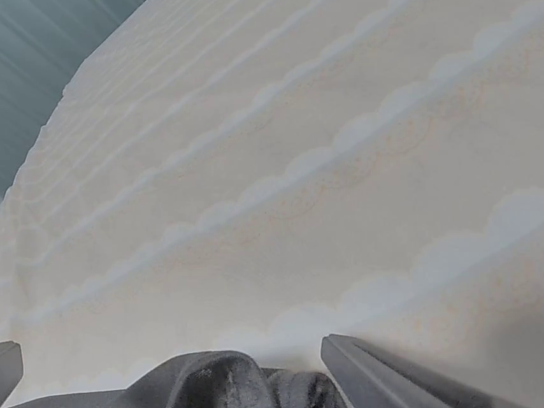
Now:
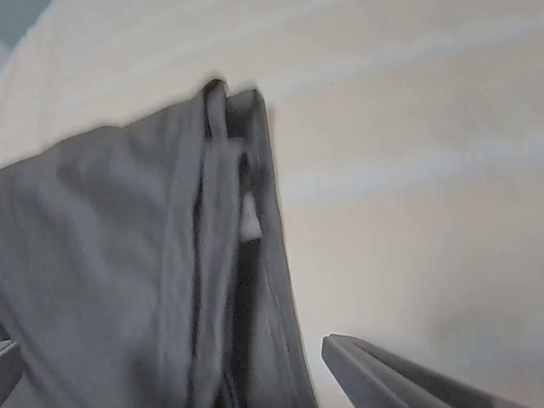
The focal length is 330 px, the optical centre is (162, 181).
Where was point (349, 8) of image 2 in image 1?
[415, 132]
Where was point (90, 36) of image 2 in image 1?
[62, 206]
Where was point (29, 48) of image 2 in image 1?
[7, 216]
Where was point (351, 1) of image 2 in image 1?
[411, 118]
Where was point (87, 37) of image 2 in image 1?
[59, 208]
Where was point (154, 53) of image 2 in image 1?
[137, 243]
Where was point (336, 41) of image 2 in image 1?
[424, 204]
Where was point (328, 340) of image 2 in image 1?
on the gripper
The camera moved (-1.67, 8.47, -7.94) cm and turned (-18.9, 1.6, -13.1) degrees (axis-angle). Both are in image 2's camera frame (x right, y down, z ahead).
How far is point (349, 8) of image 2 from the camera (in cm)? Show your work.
Match in image 1: (415, 132)
Lens distortion: too large to triangulate
Depth by eye: about 19.5 cm
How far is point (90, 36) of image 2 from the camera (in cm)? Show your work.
Match in image 1: (62, 206)
Lens distortion: too large to triangulate
Depth by eye: about 45.0 cm
